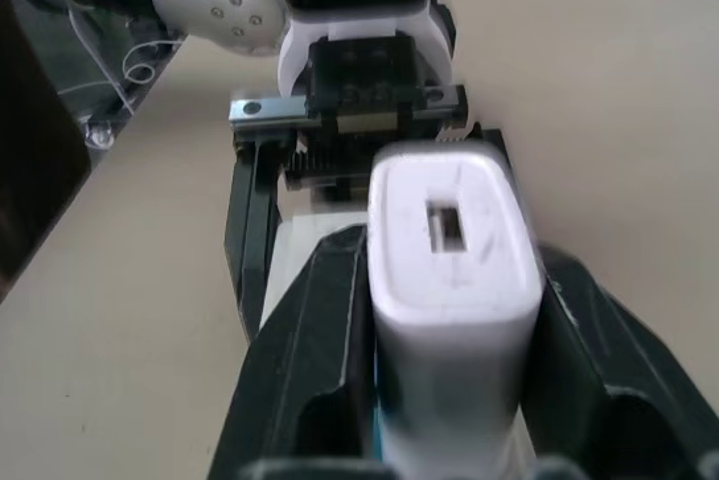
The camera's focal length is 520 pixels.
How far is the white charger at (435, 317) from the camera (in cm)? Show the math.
Real size: about 2.1 cm
Opposite edges: (376, 322), (537, 311)
Size in the image = sqrt((537 - 376)^2 + (322 - 311)^2) = 161 px
Distance from the camera = focal length * real size / size in the image = 520 * 2.1 / 161 = 6.8 cm
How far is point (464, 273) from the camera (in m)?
0.072
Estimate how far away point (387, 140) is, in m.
0.176
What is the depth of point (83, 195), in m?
0.233
